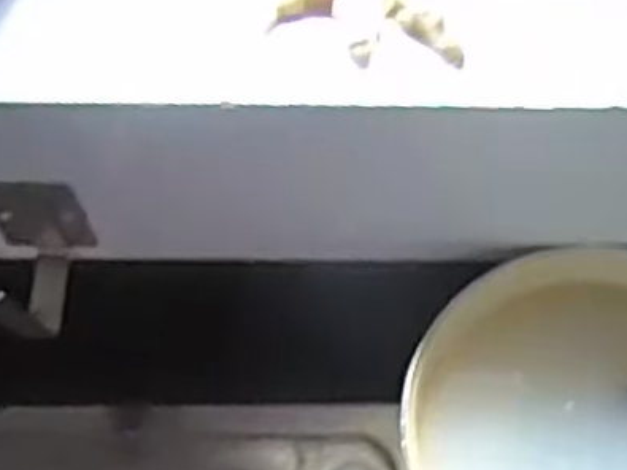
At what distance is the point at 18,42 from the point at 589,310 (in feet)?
1.057

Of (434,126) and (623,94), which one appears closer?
(623,94)

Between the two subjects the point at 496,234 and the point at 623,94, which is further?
the point at 496,234

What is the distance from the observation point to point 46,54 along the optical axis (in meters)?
0.518

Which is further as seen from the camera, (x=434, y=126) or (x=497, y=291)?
(x=434, y=126)

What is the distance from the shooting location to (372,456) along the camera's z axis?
63.0 cm

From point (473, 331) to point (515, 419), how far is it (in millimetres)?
51

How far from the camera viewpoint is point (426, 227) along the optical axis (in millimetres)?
639

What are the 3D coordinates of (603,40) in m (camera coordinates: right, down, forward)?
(0.141, -0.094, 0.499)

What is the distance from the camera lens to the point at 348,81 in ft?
1.613

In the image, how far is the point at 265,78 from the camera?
49.7cm

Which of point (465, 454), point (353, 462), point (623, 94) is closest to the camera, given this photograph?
point (623, 94)

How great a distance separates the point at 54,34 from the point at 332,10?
135 millimetres

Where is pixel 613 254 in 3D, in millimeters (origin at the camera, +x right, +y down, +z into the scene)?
(163, 11, 562)

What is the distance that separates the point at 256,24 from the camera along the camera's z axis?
0.507m

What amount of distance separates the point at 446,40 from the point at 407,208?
16.9cm

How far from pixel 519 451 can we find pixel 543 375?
45 mm

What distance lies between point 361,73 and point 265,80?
1.75 inches

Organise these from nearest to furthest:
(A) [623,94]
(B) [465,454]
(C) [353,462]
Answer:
(A) [623,94], (B) [465,454], (C) [353,462]

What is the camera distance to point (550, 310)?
0.566m

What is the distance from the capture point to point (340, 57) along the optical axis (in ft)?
1.623

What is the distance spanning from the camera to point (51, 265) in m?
0.599

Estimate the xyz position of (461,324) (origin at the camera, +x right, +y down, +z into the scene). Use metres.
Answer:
(0.079, 0.048, 0.561)
